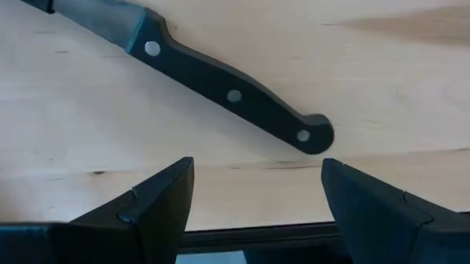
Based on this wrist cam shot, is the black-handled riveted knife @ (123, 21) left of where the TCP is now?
Yes
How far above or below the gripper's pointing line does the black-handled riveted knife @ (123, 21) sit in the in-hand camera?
Estimate: 60 mm up.
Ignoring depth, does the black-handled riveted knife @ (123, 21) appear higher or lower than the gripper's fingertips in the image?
The black-handled riveted knife @ (123, 21) is higher in the image.
